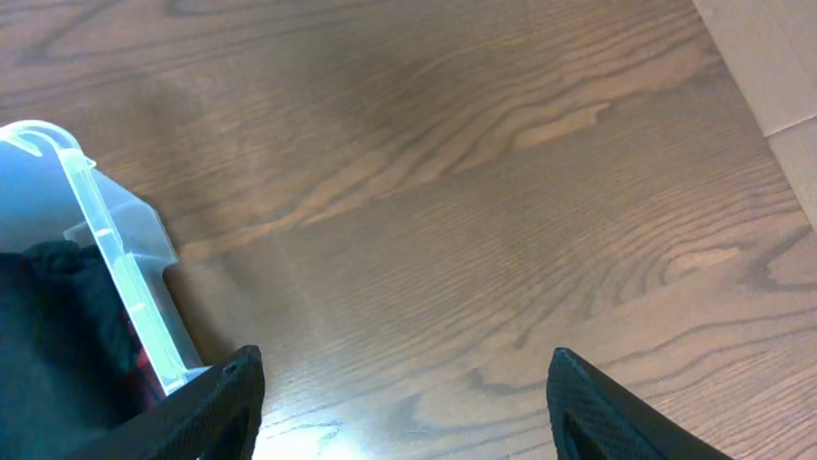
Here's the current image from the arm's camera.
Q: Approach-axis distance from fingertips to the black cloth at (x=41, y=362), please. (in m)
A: Roughly 0.121 metres.
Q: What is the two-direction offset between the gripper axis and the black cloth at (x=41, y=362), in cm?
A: It's 22.4 centimetres left and 10.8 centimetres down.
